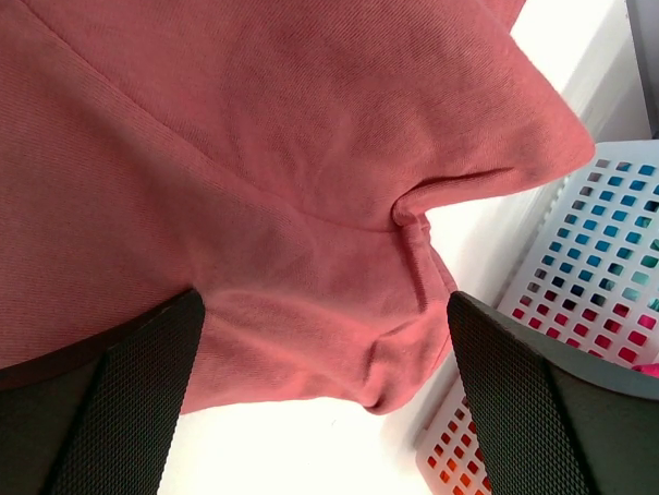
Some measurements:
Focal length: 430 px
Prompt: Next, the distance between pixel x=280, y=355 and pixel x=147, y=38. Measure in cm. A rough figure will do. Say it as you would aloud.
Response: twelve centimetres

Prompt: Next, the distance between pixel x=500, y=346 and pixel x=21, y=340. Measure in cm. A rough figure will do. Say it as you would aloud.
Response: twelve centimetres

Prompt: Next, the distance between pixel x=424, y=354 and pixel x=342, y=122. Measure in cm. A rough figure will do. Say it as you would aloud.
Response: thirteen centimetres

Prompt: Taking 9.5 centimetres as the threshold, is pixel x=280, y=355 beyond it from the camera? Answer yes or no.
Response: yes

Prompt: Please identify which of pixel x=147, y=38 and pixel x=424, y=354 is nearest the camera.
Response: pixel x=147, y=38

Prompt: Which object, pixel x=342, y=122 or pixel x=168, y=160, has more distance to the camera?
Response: pixel x=342, y=122

